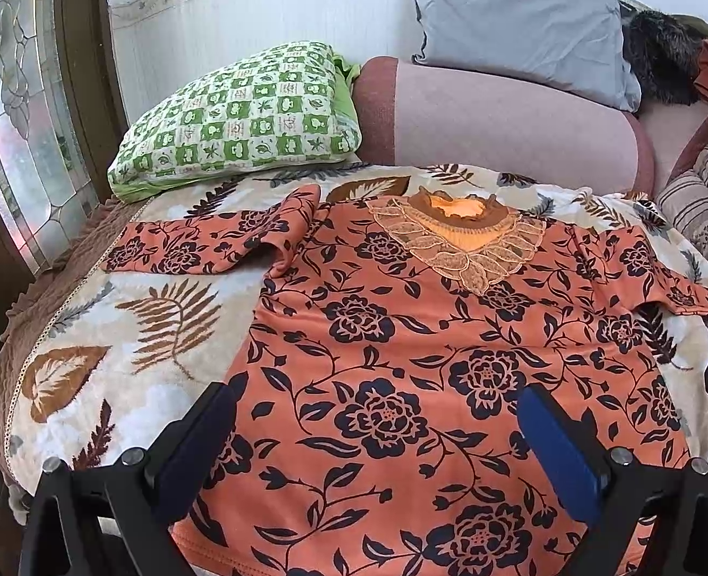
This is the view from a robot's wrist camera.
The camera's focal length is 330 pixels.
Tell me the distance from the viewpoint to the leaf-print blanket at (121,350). I'd estimate 0.315 metres.
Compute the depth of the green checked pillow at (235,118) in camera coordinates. About 0.515 metres.
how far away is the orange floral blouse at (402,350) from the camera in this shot Roughly 0.309 metres from the viewpoint.
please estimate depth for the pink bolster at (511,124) It's roughly 0.593 metres from the lens.
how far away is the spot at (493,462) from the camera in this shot I'd estimate 0.224 metres.
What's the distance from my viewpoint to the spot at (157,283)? Maybe 0.402 metres.
